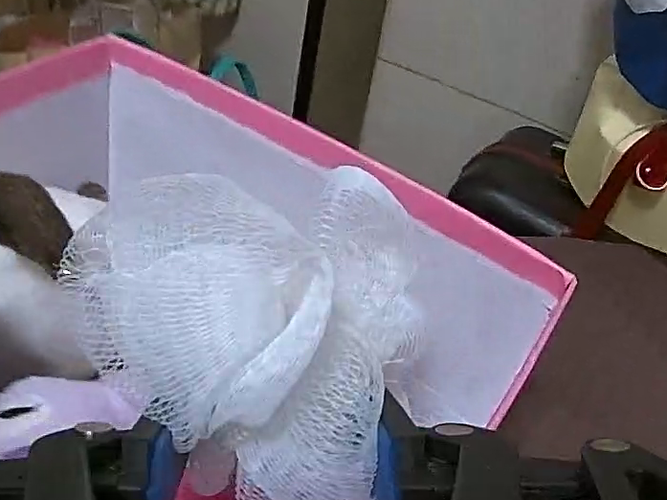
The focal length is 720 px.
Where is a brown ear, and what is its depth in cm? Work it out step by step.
Position in the image: (17, 210)
Endpoints: (8, 247), (44, 188)
Apparent size = sqrt((44 - 8)^2 + (247 - 188)^2) = 69 px
Actual size: about 1.7 cm
Depth = focal length * actual size / apparent size = 720 * 1.7 / 69 = 17.7 cm
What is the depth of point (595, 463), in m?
0.085
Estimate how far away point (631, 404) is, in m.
0.305
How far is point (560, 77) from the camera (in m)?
0.794
